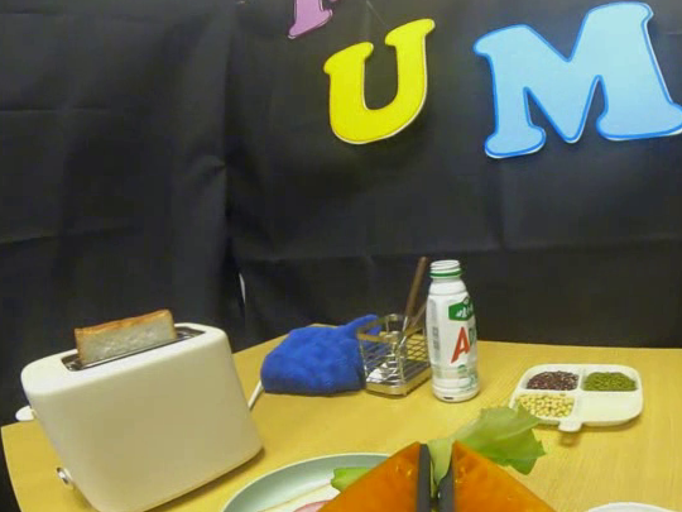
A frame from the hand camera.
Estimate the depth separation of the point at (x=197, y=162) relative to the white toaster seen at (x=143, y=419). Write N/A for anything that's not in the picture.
95.5 centimetres
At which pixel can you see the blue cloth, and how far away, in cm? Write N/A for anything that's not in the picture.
(x=317, y=358), 60.7 centimetres
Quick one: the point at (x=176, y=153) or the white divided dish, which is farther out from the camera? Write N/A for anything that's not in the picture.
the point at (x=176, y=153)
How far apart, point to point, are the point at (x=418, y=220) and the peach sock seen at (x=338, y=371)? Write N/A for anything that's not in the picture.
N/A
